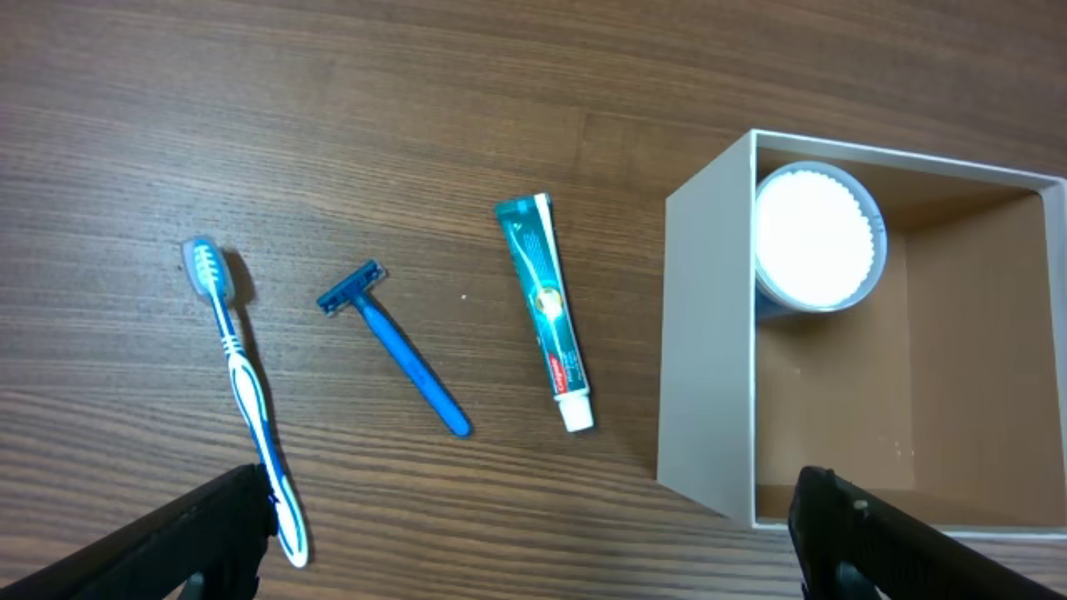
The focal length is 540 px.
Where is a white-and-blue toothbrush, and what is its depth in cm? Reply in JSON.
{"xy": [205, 265], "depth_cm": 28.5}
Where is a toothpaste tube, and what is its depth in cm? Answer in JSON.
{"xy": [524, 215], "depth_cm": 33.2}
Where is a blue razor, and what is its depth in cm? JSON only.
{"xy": [345, 294], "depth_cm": 30.7}
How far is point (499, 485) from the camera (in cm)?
31.6
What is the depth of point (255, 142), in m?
0.323
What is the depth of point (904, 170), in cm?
28.8
